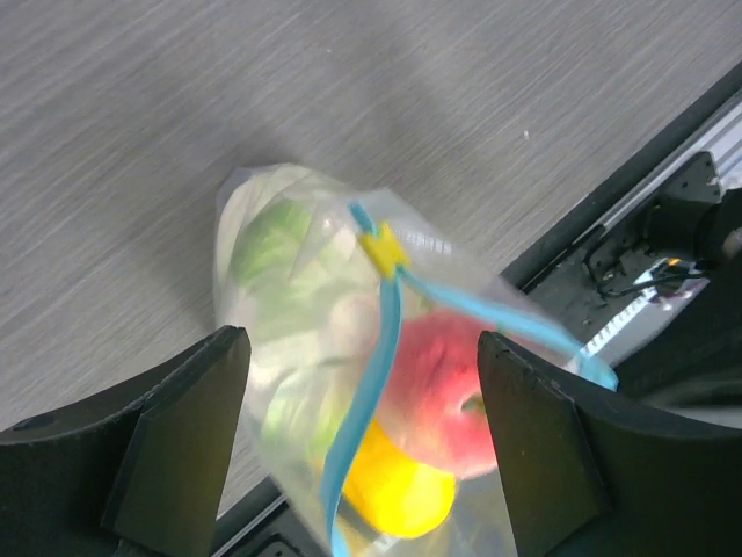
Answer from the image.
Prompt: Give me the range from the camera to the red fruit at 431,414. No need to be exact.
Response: 0.18 m.

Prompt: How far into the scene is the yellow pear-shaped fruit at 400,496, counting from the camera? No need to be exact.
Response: 0.22 m.

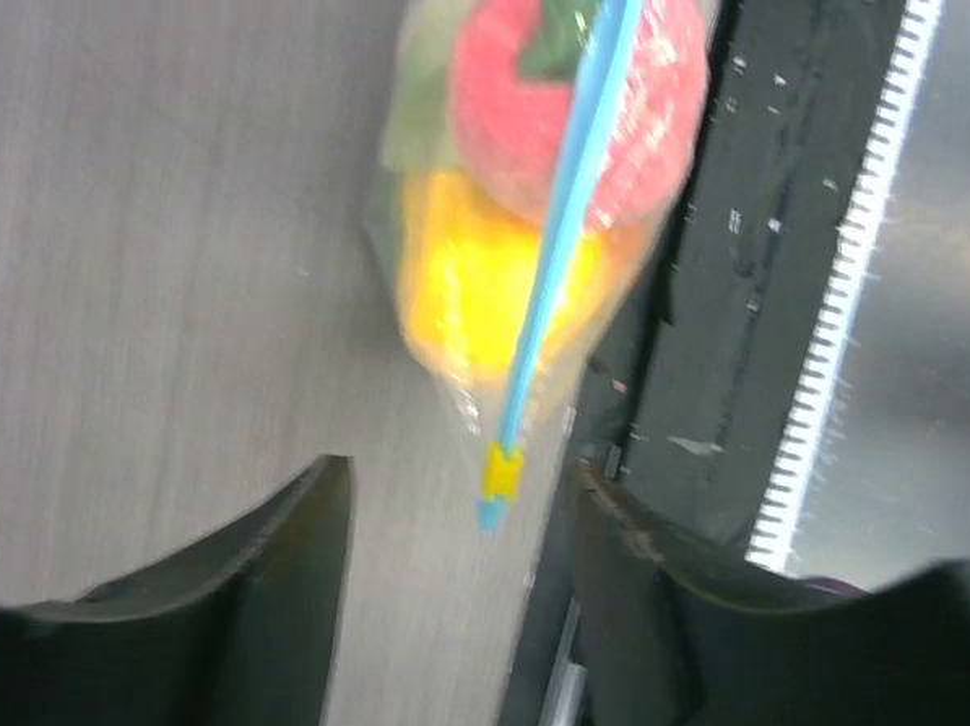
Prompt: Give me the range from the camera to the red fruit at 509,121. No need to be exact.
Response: 0.17 m.

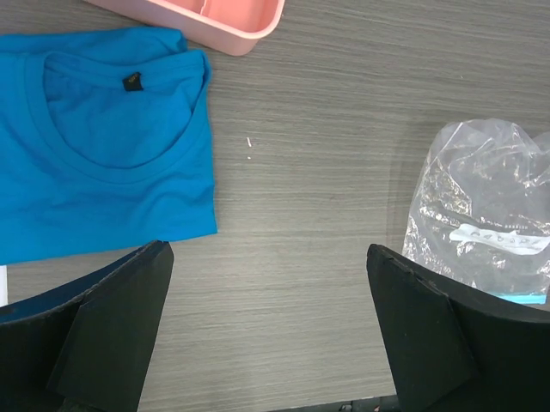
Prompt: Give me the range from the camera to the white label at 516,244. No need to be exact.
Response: 0.42 m.

